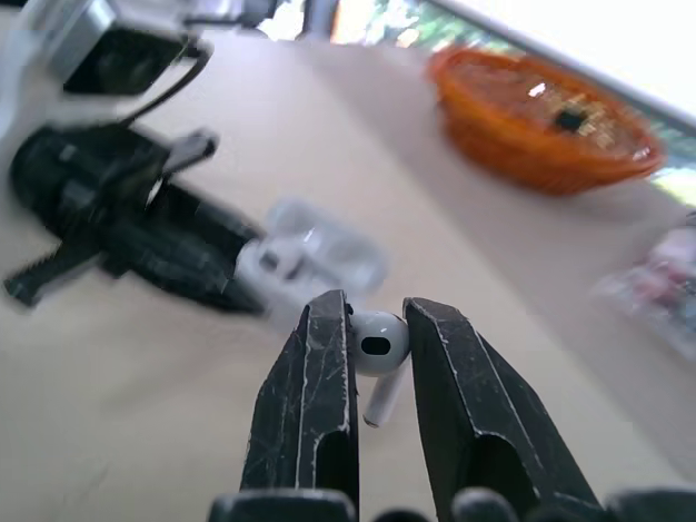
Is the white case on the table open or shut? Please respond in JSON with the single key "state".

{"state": "open"}

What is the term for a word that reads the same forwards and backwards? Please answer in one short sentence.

Such a word is called a palindrome.

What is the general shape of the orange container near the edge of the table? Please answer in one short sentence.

It is a rounded, bowl-like shape with an open top.

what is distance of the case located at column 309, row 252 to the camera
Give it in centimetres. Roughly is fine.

16

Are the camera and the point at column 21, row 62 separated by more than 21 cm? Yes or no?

no

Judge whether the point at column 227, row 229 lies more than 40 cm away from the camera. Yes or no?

no

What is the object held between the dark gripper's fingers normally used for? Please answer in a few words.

Listening to audio

